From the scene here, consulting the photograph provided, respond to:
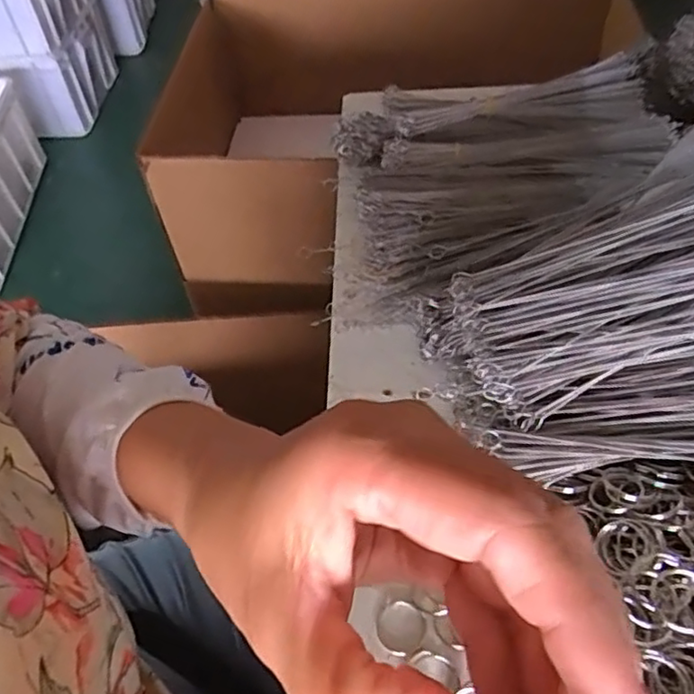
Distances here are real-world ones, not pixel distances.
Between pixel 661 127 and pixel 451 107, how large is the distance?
6.08 inches

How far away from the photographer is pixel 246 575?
0.16m

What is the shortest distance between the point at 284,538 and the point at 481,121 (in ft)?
1.47

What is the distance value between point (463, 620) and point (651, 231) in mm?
244

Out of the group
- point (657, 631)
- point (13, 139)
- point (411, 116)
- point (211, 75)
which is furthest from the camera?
point (13, 139)

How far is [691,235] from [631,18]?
80.0 centimetres

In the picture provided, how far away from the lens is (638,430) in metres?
0.32

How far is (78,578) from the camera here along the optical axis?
21.3cm

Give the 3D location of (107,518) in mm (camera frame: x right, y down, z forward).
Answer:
(-98, 70, 255)

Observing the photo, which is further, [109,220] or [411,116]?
[109,220]

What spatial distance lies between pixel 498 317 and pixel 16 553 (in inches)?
9.88

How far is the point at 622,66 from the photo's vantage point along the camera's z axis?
20.72 inches

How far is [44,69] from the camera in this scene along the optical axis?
1728 mm

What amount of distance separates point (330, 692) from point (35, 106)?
2034mm

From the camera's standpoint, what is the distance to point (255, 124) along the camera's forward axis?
113.4 centimetres

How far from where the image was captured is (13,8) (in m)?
1.59

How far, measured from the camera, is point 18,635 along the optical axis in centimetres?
18.1

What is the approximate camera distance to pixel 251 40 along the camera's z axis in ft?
3.55

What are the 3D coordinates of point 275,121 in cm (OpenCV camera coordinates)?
(-12.8, -40.2, 113.4)

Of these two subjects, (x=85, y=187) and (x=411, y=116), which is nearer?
(x=411, y=116)

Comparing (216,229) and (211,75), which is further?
(211,75)

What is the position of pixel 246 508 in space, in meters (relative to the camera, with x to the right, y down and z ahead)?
(-0.026, 0.041, 0.161)

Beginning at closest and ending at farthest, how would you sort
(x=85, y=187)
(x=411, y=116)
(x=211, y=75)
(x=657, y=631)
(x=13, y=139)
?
(x=657, y=631)
(x=411, y=116)
(x=211, y=75)
(x=13, y=139)
(x=85, y=187)
